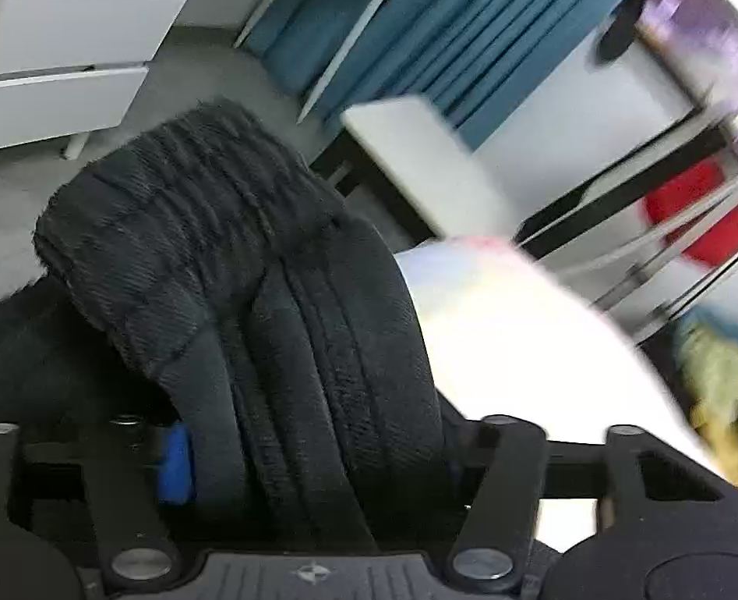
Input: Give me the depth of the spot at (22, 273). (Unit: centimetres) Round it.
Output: approximately 92 centimetres
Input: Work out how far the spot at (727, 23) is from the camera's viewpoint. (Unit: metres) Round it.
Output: approximately 1.46 metres
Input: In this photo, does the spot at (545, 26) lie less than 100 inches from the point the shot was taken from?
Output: yes
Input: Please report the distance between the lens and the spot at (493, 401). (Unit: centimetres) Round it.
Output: approximately 41 centimetres
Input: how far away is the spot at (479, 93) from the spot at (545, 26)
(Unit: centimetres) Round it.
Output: approximately 30 centimetres
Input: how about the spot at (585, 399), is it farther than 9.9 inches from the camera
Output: yes
